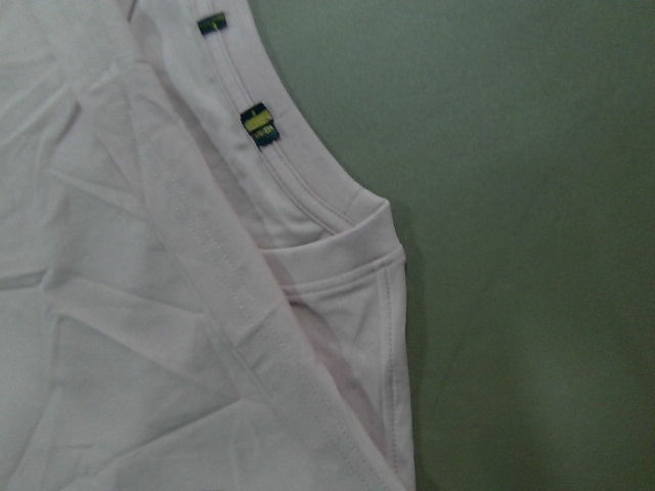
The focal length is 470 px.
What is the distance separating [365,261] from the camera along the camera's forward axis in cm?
19.2

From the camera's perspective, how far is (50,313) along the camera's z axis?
0.214m

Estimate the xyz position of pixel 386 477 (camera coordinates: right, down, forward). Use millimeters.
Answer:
(23, 92, 187)

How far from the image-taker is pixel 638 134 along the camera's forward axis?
0.592 feet

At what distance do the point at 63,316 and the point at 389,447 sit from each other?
154 mm

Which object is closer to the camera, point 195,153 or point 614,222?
point 614,222

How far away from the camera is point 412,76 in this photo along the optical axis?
7.61 inches

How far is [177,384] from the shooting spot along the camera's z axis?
0.205 metres

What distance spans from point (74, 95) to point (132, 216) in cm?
6.2

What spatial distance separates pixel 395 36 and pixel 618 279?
0.428ft

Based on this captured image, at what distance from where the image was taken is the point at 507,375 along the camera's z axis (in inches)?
7.37

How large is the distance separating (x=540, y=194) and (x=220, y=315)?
13.8 cm

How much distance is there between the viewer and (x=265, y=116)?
0.656 ft

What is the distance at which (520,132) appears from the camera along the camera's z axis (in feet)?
0.613

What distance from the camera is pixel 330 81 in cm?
19.8

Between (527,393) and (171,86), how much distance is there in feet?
0.642

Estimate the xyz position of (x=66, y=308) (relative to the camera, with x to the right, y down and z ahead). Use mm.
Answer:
(-119, 29, 213)

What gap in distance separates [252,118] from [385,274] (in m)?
0.086

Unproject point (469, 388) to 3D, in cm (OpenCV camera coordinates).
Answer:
(5.6, 5.8, 18.9)
